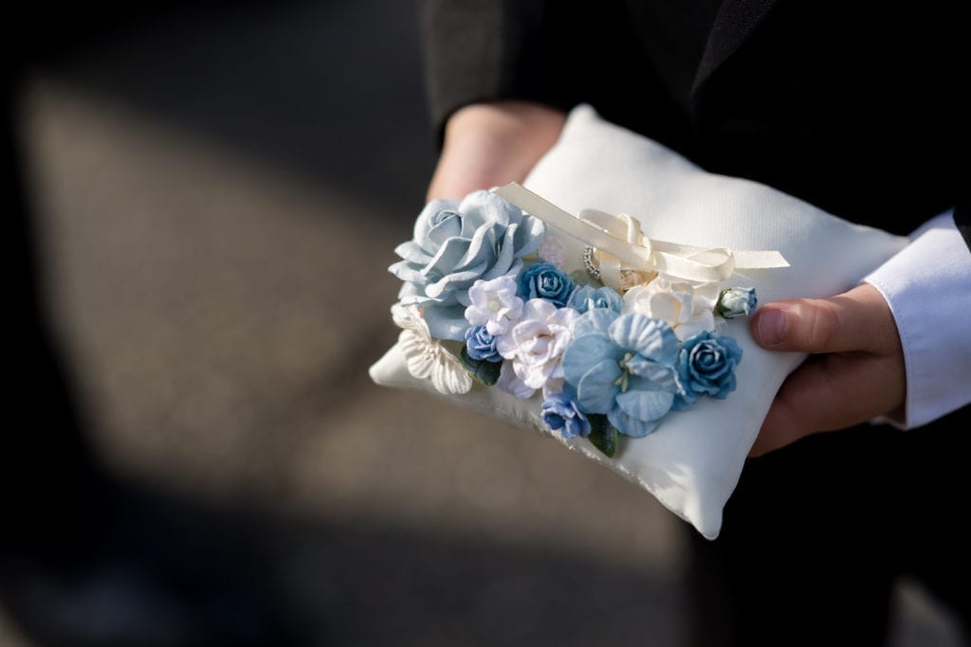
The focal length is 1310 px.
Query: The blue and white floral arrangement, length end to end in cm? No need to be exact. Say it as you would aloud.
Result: Twelve centimetres
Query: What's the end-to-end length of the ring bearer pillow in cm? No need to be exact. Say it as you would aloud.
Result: Sixteen centimetres
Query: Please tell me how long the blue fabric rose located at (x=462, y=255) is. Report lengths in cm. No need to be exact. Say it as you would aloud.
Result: Five centimetres
